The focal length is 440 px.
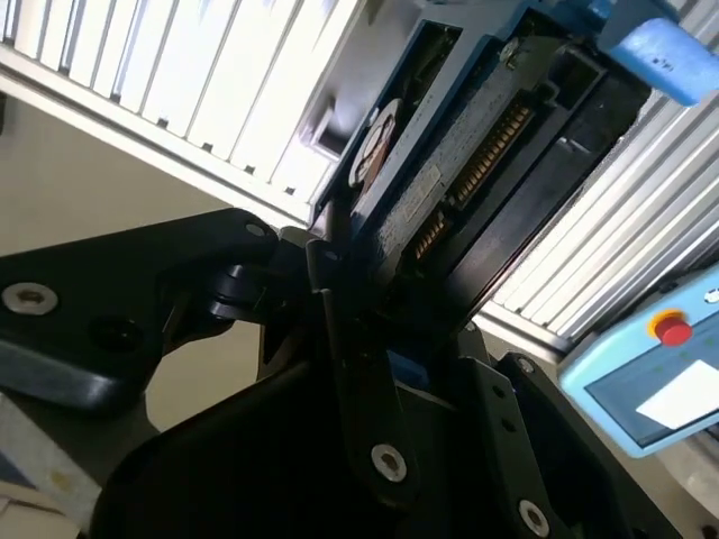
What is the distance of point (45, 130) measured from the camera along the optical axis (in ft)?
3.78

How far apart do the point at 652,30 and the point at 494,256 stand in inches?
1.89

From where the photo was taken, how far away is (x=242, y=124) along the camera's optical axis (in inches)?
14.85

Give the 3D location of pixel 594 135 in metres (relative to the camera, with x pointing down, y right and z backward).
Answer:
(-0.027, 0.045, -0.085)

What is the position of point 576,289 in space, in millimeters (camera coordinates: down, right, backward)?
(17, 233, -475)

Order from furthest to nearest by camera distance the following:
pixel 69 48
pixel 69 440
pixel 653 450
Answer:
pixel 653 450
pixel 69 48
pixel 69 440

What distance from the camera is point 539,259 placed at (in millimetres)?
453

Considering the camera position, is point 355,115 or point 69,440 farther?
point 355,115

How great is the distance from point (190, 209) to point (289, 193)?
38.20 inches

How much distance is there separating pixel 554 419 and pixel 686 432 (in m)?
0.59

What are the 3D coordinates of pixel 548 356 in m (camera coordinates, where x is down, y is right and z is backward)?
(0.098, 0.223, -0.522)

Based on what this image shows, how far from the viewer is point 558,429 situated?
97 mm

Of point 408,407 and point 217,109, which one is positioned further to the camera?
point 217,109

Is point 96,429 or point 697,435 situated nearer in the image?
point 96,429

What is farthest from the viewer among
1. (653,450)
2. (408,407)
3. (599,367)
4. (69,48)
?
(653,450)

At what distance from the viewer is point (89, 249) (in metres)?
0.08

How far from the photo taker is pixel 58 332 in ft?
0.20

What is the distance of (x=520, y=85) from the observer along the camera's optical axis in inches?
3.56

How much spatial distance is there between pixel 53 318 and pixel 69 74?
38.7 centimetres

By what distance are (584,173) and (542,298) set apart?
0.42 meters

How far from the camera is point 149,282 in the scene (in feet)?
0.25

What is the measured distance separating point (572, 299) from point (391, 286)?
1.432ft

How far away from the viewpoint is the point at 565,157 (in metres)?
0.09
